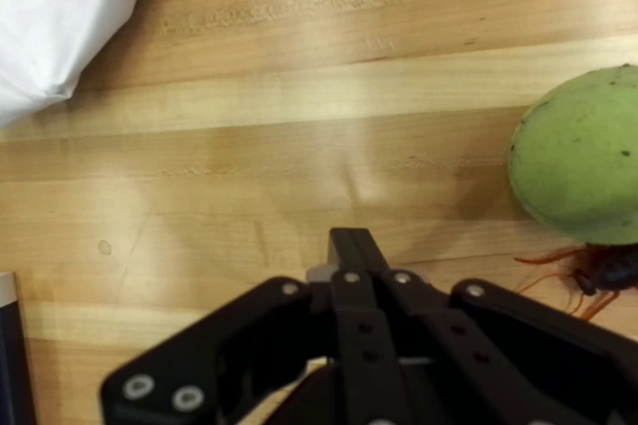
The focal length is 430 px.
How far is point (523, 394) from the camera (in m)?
0.074
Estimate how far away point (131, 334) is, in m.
0.272
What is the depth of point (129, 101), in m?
0.252
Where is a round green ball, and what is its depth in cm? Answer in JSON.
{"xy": [589, 157], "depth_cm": 13.6}
